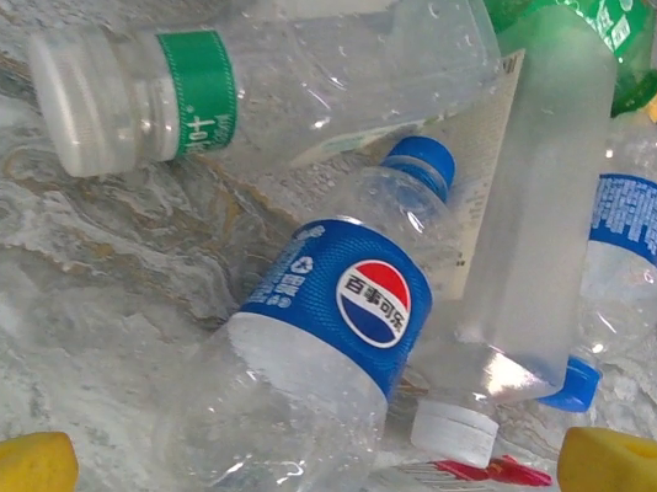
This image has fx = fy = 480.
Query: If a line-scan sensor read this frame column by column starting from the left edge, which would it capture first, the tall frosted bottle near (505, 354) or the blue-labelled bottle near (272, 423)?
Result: the blue-labelled bottle
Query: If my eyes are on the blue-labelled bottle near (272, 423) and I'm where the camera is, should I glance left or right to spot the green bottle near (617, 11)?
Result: right
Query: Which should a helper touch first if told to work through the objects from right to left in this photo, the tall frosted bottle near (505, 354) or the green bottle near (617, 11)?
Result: the green bottle
